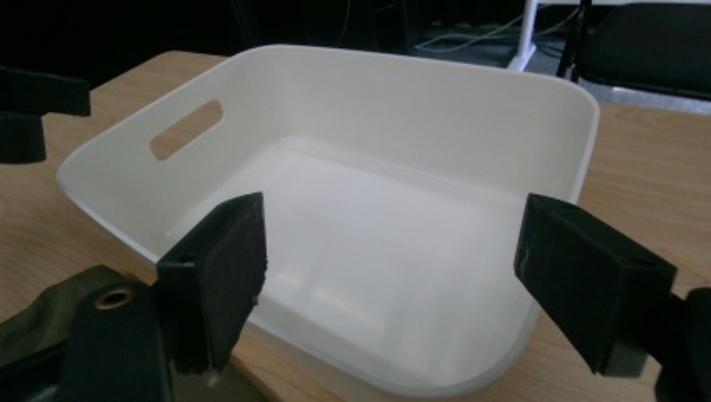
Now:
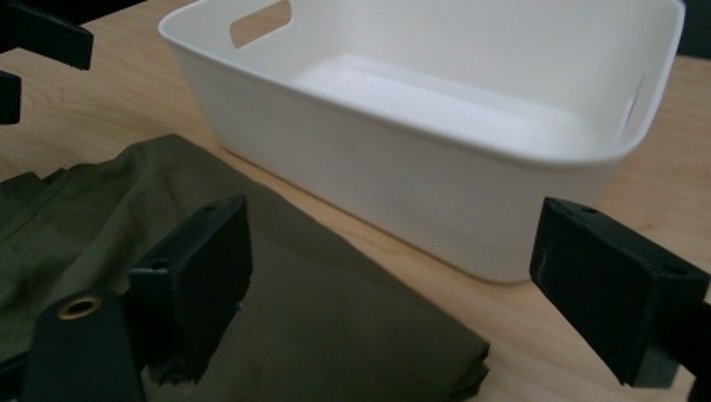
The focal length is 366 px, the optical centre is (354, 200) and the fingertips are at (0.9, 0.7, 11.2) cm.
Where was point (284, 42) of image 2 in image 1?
[217, 141]
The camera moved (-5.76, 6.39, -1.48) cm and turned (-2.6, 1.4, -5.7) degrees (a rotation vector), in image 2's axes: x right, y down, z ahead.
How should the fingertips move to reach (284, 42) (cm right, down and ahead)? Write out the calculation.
Match in image 1: (217, 141)
Lens distortion: small
Corrected for the turn = (217, 141) rotated by (2.6, -1.4, 5.7) degrees = (213, 109)
Parallax in x = 213 - 284 = -71 px
Pixels from centre = 213 - 354 = -141 px
Depth = (focal length * move right - pixels from centre * move ahead) / parallax = (366 * (-5.76) - (-141) * (-1.48)) / (-71) = (-2108.16 - 208.68) / (-71) = -2316.84 / (-71) = 32.6 cm
Right of the camera ~ -6.4 cm
Down from the camera ~ -14.2 cm
From the fingertips = (right, down, depth) - fingertips = (-6.4, -14.2, 32.6) - (0.9, 0.7, 11.2) = (-7.3, -14.9, 21.4) cm
Is that point where the fingertips would close? no
